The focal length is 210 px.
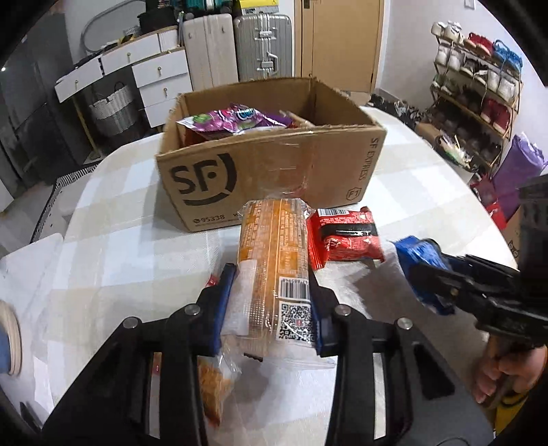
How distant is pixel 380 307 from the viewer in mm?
160

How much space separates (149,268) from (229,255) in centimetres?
9.1

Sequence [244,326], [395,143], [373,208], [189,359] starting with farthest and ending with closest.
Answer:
1. [395,143]
2. [373,208]
3. [244,326]
4. [189,359]

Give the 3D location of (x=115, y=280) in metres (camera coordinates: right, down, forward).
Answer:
(-0.170, 0.072, 0.184)

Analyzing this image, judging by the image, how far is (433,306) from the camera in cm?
11.8

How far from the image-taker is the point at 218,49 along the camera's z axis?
973mm

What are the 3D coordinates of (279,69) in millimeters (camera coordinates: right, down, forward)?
(82, -982, 1171)

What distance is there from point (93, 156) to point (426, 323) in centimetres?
206.3

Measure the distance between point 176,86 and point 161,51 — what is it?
0.28m

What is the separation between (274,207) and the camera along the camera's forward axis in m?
0.14

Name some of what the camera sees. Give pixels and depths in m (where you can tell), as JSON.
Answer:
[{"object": "red packet", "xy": [342, 236], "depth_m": 0.182}, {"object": "cardboard box", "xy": [274, 172], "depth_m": 0.171}, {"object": "long orange snack packet", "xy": [274, 240], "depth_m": 0.122}, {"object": "shoe rack", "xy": [479, 95]}, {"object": "plate", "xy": [13, 339]}, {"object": "round table", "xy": [120, 247], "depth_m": 0.212}]

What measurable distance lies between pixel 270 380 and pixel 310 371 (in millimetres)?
32

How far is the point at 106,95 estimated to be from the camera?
3.374ft

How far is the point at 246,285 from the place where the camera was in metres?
0.10

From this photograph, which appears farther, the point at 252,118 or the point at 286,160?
the point at 252,118

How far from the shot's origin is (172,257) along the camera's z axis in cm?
20.3

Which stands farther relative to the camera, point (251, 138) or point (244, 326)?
point (251, 138)

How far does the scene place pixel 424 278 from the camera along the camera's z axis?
0.402ft
